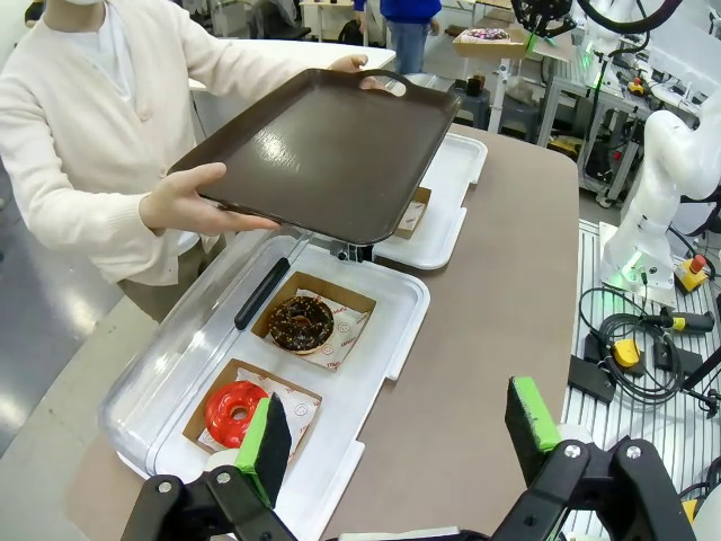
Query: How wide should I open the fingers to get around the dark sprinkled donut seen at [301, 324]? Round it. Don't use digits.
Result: nine centimetres
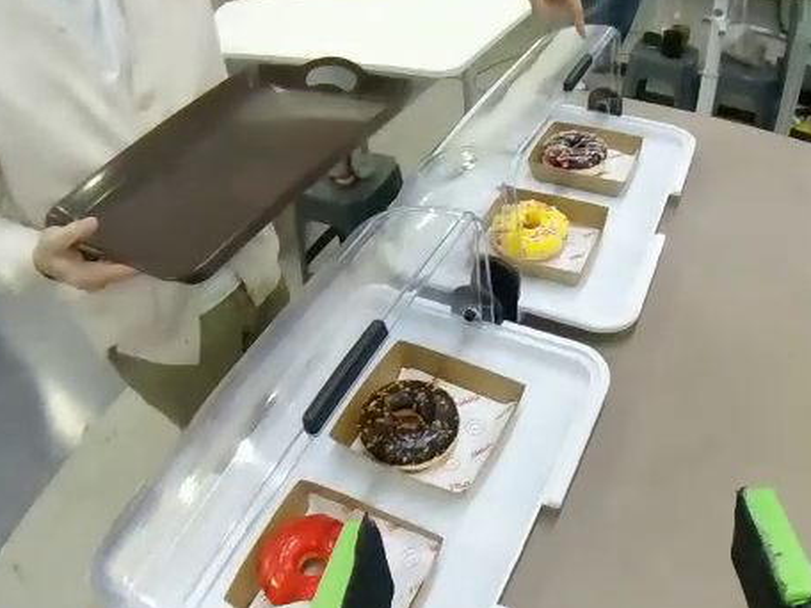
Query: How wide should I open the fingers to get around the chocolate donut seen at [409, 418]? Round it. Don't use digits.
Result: nine centimetres
